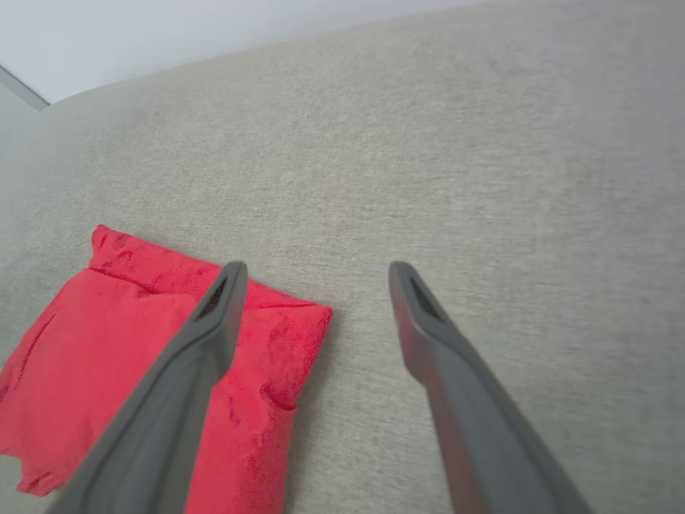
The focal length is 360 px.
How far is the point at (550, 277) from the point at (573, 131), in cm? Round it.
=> 10 cm
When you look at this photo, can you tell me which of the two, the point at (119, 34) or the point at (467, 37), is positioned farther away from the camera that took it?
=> the point at (119, 34)
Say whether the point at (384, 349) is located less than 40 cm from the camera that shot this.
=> yes
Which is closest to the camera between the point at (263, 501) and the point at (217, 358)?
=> the point at (217, 358)
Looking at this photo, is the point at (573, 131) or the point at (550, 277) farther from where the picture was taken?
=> the point at (573, 131)
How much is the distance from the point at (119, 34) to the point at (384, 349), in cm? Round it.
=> 76 cm
